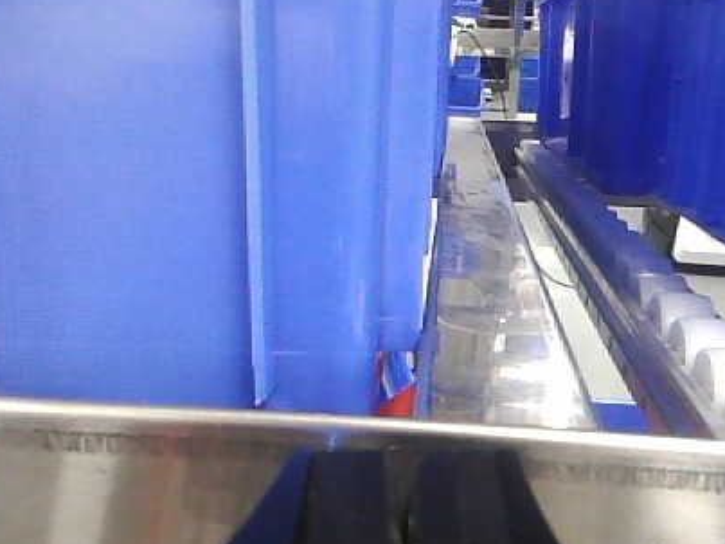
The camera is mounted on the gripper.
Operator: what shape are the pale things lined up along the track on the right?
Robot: They're rounded, like small wheels or rollers.
Operator: What is the distance between the camera and the point at pixel (697, 350), in cm? No need to be exact.
Robot: Approx. 35 centimetres.
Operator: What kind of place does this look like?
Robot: A warehouse or industrial conveyor area
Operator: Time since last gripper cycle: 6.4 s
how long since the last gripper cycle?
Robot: It's been 6.4 s since the last gripper cycle.
Operator: Tell me how far into the scene the spot at (279, 71) sits, measured from the camera. Report lengths in cm. No need to be exact.
Robot: Approx. 21 centimetres.
Operator: Distance from camera to the spot at (697, 366) minus distance to the spot at (141, 253): what is it, in cm? No need to be exact.
Robot: Approx. 11 centimetres.
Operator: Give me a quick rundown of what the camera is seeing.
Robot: Large blue plastic bins take up the left side and upper right, with a narrow metal rail and a row of pale rollers running away between them. A shiny metal edge crosses the bottom with dark gripper parts in front of it. More blue containers and some framework show in the background.
Operator: What's the distance from my viewpoint to the tall blue bin wall at pixel (105, 132), in cm? No need to be exact.
Robot: Approx. 21 centimetres.
